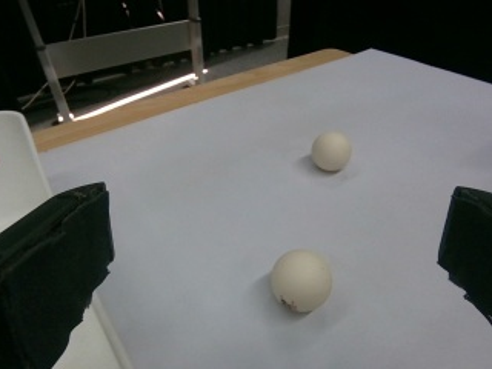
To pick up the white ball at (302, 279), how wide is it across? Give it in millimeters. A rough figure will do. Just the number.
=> 38
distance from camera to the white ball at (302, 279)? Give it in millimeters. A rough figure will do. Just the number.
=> 205
